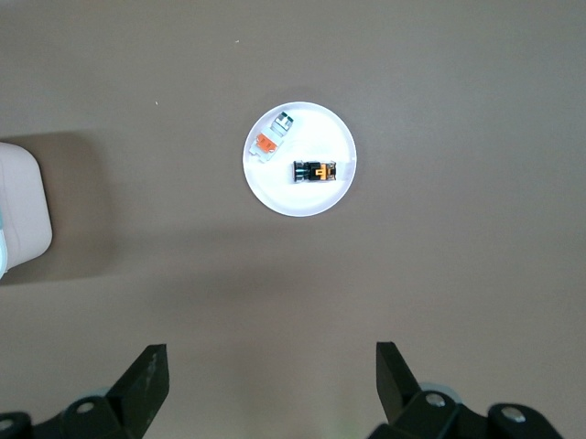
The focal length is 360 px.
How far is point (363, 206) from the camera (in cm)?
60.1
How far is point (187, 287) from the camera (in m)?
0.633
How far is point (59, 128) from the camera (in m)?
0.600
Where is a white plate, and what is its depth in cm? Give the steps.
Location: (318, 136)
Endpoints: (299, 102), (299, 216)
Size in pixels = 216 − 102 = 114 px
Real size ≈ 18.4 cm
Depth = focal length × real size / size in pixels = 360 × 18.4 / 114 = 58.1 cm
